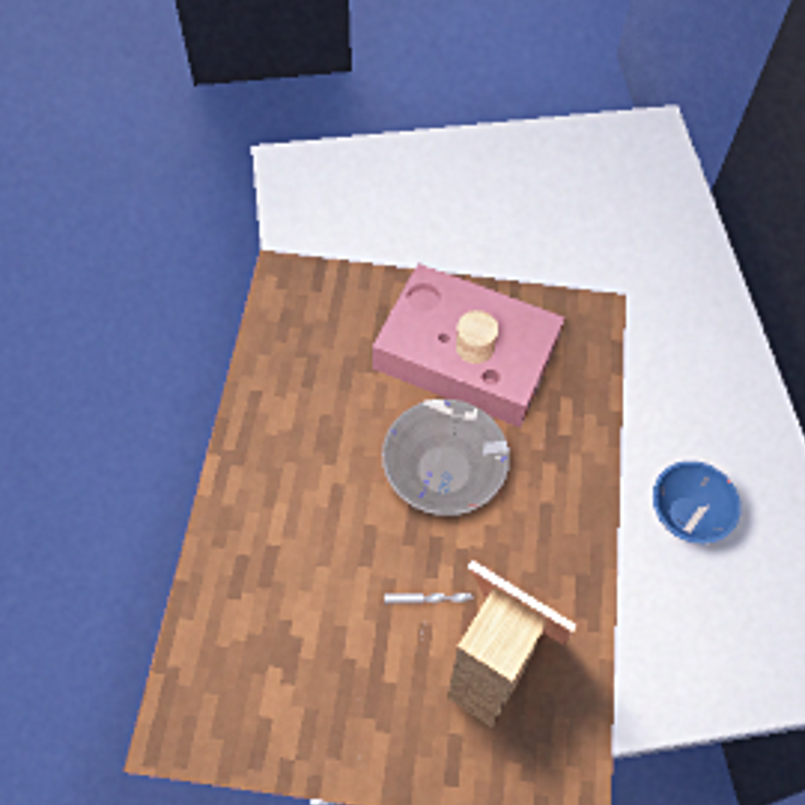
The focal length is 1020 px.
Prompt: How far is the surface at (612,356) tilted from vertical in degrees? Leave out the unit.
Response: 90

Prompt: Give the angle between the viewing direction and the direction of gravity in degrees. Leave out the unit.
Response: 28

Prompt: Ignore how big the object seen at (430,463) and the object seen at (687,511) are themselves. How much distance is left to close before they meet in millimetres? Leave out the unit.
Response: 148

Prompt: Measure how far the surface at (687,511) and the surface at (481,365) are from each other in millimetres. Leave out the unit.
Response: 264

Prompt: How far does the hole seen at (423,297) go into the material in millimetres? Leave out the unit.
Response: 13

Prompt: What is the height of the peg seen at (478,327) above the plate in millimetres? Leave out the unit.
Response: 39

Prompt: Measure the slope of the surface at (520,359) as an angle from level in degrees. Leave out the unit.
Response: 0

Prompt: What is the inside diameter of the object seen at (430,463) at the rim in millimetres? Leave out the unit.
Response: 126

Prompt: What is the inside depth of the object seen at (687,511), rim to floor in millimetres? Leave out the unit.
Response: 36

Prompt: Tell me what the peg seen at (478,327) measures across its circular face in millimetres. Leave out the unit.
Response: 43

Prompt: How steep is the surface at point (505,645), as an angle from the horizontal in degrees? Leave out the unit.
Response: 1

